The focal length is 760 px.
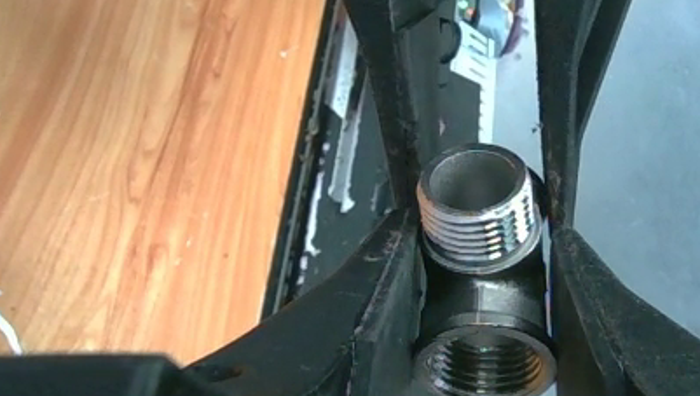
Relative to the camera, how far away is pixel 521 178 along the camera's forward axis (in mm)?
127

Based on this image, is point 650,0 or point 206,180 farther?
point 650,0

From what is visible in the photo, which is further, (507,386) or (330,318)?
(507,386)

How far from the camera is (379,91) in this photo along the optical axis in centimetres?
15.2

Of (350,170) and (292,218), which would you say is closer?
(292,218)

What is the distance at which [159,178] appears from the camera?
382 millimetres

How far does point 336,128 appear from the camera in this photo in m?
0.454

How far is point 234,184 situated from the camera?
404mm

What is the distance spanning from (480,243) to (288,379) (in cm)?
5.9

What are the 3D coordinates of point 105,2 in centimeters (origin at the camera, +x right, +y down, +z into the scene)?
(-11.8, -9.7, 39.1)

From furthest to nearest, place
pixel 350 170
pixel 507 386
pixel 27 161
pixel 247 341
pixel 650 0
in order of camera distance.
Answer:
pixel 650 0 > pixel 350 170 > pixel 27 161 > pixel 507 386 > pixel 247 341

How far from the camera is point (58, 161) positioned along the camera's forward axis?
1.172 feet

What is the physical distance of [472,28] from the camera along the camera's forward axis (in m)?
0.554

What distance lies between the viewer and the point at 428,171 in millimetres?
134

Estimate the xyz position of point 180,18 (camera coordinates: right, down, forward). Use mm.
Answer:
(-87, -95, 412)

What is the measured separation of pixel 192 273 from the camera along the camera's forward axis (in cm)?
37.8

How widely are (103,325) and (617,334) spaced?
0.977 feet

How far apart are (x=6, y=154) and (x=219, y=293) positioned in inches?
4.34

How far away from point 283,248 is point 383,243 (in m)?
0.290

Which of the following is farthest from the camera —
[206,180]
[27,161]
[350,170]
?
[350,170]

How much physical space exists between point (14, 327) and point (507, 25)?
39.7 centimetres

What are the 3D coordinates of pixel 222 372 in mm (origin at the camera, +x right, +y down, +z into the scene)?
(-12, 16, 76)

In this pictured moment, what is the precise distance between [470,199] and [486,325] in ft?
0.070
